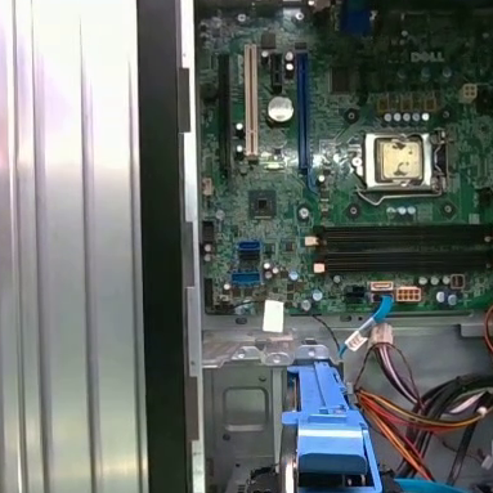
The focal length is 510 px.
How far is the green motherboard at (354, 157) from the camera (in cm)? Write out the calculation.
Physical span ≈ 21.9 cm
Edges: (352, 35), (357, 310)
Apparent span = √((357 - 352)² + (310 - 35)²) = 275 px
Depth = focal length · physical span / apparent span = 510 · 21.9 / 275 = 40.6 cm
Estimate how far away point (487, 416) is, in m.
0.412
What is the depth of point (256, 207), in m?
0.403
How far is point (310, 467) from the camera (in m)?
0.127
